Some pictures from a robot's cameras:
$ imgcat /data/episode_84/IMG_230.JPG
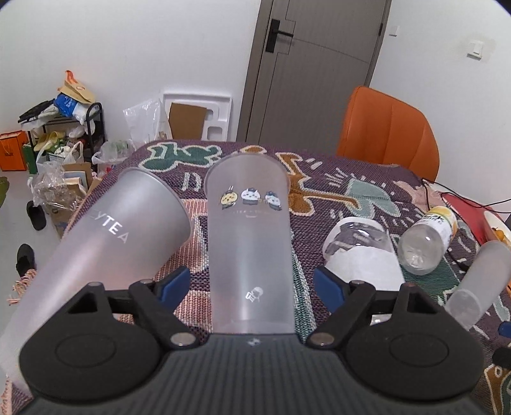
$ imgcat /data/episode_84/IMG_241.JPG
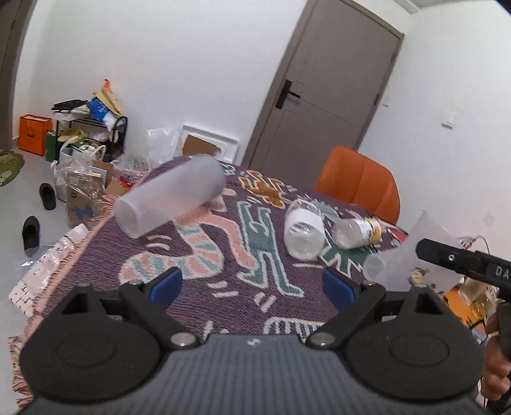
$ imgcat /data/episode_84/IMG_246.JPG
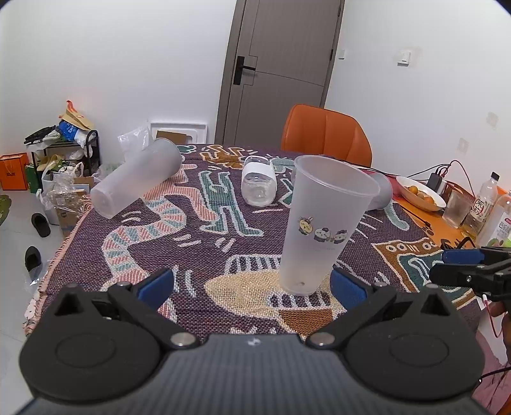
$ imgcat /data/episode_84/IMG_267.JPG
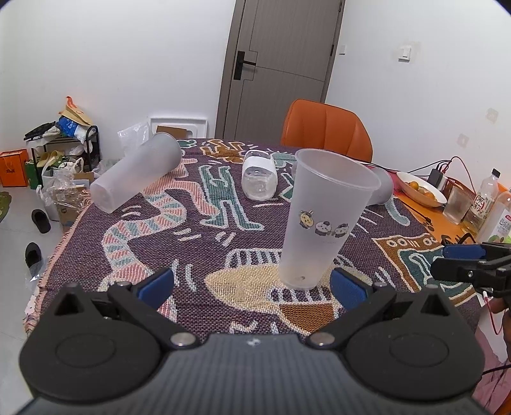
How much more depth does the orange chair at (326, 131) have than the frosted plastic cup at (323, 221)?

~82.3 centimeters

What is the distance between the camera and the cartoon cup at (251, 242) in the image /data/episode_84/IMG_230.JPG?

~16.1 centimeters

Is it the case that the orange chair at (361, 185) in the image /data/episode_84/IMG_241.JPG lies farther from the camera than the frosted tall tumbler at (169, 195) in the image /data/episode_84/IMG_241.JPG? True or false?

true

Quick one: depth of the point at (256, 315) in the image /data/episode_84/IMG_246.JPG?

~24.3 centimeters

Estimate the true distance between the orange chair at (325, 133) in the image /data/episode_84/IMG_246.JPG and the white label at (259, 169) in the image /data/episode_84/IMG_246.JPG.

~75.4 centimeters

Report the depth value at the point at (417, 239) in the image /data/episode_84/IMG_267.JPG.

~41.3 centimeters

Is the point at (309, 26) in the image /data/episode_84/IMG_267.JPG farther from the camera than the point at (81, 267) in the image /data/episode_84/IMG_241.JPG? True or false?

true

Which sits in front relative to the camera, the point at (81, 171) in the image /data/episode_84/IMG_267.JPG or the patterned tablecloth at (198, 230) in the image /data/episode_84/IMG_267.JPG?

the patterned tablecloth at (198, 230) in the image /data/episode_84/IMG_267.JPG

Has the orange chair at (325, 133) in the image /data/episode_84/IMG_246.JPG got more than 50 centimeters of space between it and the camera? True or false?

true

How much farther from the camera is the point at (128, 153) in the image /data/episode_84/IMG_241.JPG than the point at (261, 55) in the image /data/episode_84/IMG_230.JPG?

48.3 centimeters

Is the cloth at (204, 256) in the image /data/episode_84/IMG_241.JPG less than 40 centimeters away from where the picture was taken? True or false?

true

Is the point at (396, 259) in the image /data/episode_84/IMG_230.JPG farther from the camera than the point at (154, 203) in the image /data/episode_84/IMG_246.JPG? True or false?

false

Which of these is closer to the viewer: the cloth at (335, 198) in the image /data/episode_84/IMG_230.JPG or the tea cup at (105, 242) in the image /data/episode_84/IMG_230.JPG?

the tea cup

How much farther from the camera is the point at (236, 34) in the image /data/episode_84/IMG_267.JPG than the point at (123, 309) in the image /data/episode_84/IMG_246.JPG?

133.4 centimeters

